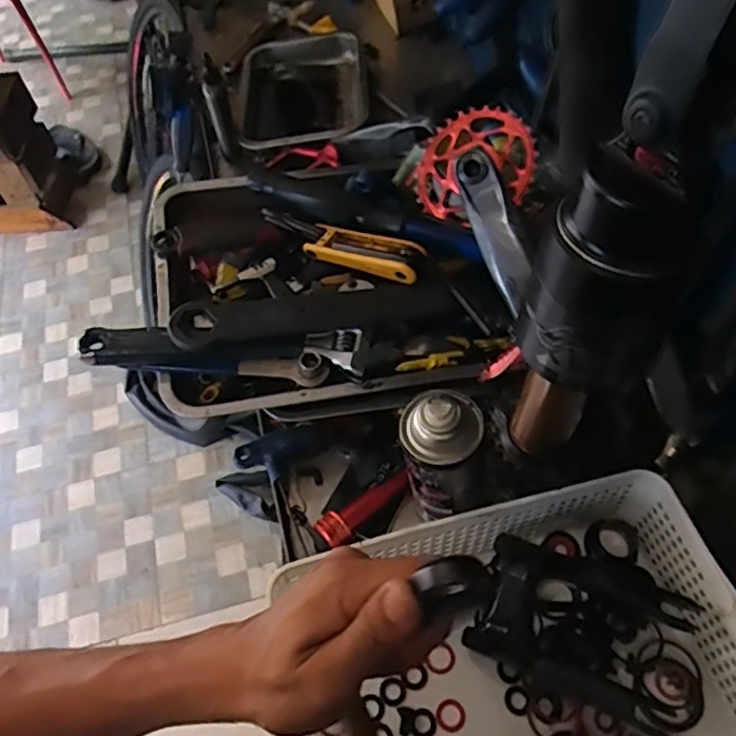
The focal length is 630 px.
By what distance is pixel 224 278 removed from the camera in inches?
26.47

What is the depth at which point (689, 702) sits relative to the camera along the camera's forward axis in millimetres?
485

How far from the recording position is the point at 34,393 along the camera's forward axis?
181.5 centimetres

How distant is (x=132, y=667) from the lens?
1.055ft

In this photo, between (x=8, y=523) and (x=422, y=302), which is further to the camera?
(x=8, y=523)

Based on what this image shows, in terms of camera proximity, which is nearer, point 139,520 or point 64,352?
point 139,520

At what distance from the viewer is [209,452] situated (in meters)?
1.660

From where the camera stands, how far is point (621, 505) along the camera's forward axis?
548 mm

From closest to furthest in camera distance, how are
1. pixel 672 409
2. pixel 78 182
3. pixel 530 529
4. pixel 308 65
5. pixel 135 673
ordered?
1. pixel 135 673
2. pixel 530 529
3. pixel 672 409
4. pixel 308 65
5. pixel 78 182

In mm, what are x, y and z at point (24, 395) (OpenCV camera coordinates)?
(-982, 80, 1808)

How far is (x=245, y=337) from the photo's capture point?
1.893 ft

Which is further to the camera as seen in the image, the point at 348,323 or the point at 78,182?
the point at 78,182

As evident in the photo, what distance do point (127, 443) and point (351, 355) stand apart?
1293 mm

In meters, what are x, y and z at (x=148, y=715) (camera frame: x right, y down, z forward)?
(-0.111, 0.176, 0.319)

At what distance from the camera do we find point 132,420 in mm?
1747

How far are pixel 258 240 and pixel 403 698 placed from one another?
1.526 ft

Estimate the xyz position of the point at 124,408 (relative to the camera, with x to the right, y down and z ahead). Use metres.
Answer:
(-0.681, 0.114, 1.770)

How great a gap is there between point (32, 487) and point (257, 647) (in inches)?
62.22

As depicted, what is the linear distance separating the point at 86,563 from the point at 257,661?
136.9 cm

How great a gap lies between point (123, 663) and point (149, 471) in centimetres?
138.1

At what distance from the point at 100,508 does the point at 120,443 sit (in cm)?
19.8

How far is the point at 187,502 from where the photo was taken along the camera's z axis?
5.153 ft

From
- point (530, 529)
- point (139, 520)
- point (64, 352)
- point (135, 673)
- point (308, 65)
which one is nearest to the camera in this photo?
point (135, 673)
